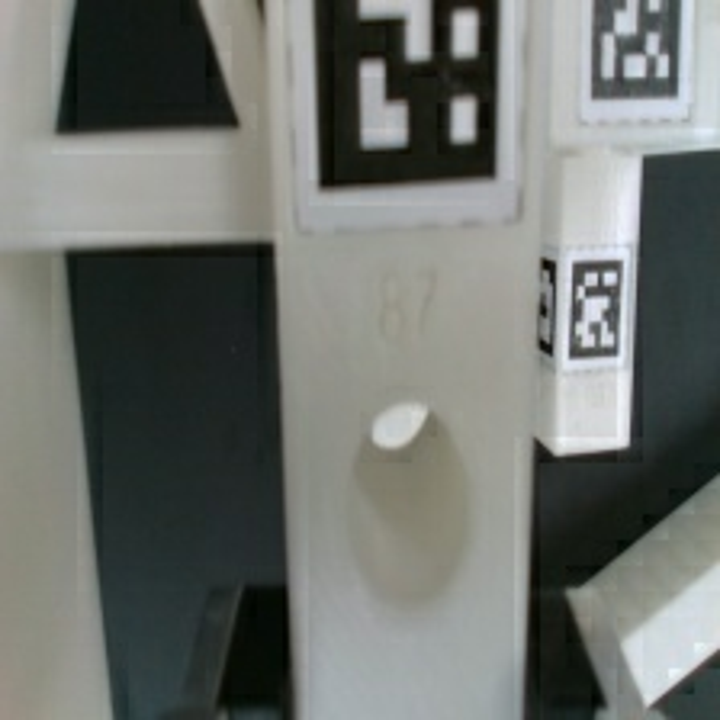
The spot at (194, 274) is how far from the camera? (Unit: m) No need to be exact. 0.20 metres
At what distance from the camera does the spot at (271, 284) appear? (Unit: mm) 202 millimetres
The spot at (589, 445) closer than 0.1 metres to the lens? no
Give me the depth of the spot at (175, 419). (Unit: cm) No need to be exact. 20 centimetres
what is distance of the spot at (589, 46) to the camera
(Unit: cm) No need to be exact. 11 centimetres
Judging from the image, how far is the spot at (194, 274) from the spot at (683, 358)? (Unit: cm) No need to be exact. 21 centimetres
